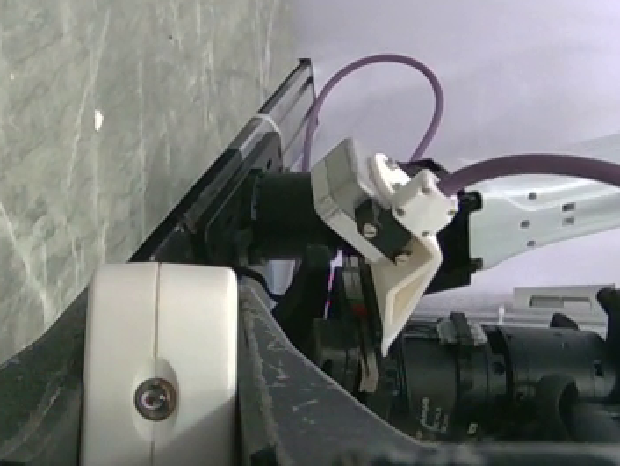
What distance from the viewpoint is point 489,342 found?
358 mm

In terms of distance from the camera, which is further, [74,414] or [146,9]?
[146,9]

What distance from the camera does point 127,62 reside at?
0.368 meters

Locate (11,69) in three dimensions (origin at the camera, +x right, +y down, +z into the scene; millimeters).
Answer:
(-112, -61, 270)

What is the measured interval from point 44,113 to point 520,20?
54.0 centimetres

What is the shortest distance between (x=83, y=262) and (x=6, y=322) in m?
0.060

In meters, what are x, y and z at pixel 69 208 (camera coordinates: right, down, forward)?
(-0.102, -0.010, 0.311)

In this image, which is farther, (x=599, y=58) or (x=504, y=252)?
(x=599, y=58)

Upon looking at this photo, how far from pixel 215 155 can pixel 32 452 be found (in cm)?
43.6

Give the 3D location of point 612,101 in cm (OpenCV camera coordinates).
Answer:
(27.5, -12.2, 73.5)

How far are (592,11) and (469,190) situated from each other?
0.314 meters

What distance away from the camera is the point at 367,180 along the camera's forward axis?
305 millimetres

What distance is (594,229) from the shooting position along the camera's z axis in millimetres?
512

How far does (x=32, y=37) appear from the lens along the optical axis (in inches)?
11.13

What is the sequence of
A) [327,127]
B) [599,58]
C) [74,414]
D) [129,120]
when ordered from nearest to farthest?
[74,414] → [129,120] → [599,58] → [327,127]

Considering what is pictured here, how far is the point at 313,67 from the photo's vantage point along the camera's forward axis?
2.565 ft

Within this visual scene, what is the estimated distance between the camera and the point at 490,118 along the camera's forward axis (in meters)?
0.766

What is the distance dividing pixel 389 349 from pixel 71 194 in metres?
0.150

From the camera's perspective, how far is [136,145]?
0.377 metres

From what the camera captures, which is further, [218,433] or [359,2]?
[359,2]

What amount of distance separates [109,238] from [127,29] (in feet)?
0.349

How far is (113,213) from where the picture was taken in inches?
13.92

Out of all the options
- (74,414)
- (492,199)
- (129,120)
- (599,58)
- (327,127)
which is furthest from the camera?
(327,127)
